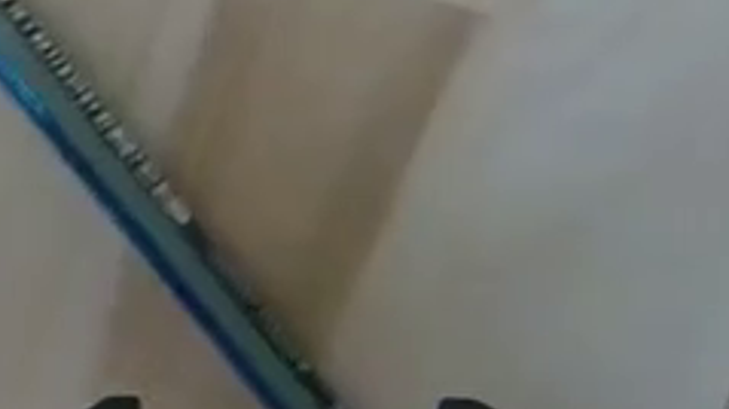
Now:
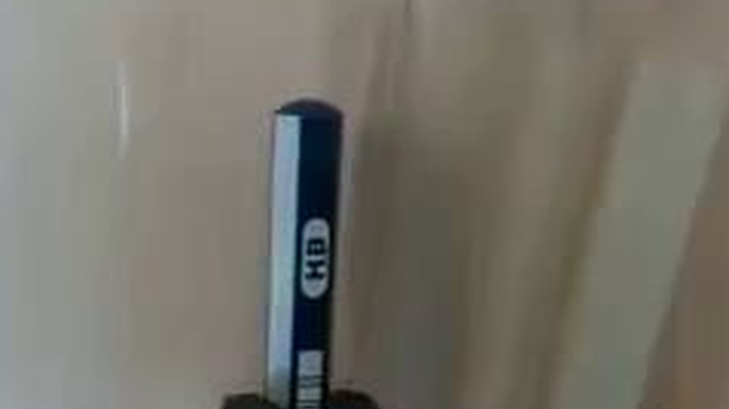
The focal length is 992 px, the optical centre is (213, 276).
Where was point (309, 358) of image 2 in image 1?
moved
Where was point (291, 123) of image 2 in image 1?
moved
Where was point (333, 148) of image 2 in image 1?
moved
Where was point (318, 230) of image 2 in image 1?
moved
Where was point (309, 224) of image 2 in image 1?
moved
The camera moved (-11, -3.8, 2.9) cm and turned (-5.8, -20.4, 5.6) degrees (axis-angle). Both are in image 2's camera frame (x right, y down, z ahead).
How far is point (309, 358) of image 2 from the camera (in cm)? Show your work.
Same point in image 1: it moved, so can't triangulate
Estimated depth ≈ 10.1 cm
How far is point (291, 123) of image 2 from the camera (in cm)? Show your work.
Same point in image 1: it moved, so can't triangulate
Estimated depth ≈ 9.7 cm
